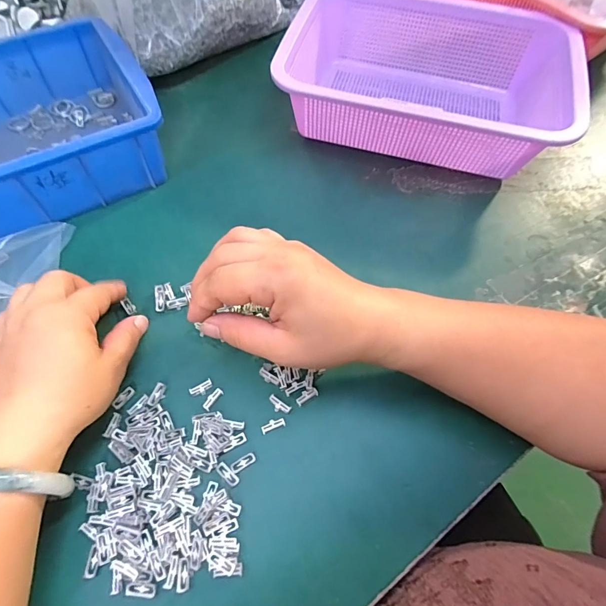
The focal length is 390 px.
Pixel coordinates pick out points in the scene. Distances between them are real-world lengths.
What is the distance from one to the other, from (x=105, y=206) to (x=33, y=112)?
15.4 cm

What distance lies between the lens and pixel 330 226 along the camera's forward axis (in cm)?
35.4

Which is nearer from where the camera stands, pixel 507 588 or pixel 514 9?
pixel 507 588

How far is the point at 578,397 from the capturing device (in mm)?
225

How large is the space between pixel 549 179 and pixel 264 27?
35.8 cm

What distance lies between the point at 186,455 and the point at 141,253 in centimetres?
17.3

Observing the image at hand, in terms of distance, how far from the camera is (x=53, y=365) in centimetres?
21.6

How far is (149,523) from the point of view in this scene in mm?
228

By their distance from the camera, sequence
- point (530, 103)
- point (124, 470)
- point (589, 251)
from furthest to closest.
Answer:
point (530, 103) → point (589, 251) → point (124, 470)

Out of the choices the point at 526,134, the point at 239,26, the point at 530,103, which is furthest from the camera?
the point at 239,26

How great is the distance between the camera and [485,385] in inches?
9.26

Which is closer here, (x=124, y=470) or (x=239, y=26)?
(x=124, y=470)

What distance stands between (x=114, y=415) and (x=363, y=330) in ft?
0.582

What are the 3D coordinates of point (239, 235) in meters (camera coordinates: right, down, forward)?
(-0.040, -0.042, 0.245)

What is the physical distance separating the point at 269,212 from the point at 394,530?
0.265 metres

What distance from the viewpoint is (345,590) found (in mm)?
225

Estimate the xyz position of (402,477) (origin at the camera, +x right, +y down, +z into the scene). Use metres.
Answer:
(0.064, 0.113, 0.258)

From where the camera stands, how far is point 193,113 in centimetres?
41.9

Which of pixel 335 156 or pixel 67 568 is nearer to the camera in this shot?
pixel 67 568

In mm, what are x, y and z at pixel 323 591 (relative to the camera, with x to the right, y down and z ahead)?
(11, 165, 224)

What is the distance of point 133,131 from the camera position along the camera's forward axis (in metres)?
0.302

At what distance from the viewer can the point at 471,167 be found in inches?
14.90

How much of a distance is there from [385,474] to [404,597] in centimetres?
6.5
